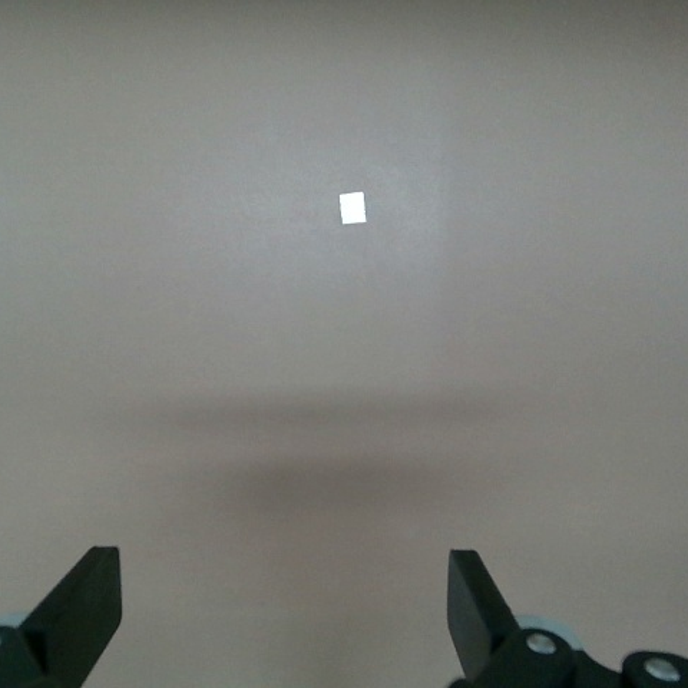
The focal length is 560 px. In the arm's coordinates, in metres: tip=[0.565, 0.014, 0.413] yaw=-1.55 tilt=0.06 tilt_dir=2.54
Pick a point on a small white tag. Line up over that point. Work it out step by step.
Small white tag: pixel (350, 201)
Spot straight below the gripper: (326, 353)
Gap right in the image ~ 0.027 m
Gap up in the image ~ 0.154 m
Image right, in the arm's axes = (cos(yaw), sin(yaw)) = (cos(-1.55), sin(-1.55)) = (0.021, -1.000)
Image up, in the arm's axes = (-sin(yaw), cos(yaw)) = (1.000, 0.021)
Move = gap right * image right + gap up * image up = 0.027 * (0.021, -1.000) + 0.154 * (1.000, 0.021) = (0.155, -0.024) m
Target = tip + move = (0.565, 0.014) + (0.155, -0.024) = (0.720, -0.010) m
Distance to move = sqrt(0.155**2 + (-0.024)**2) = 0.157 m
Lined up to begin with (within 0.02 m)? 0.157 >= 0.02, so no
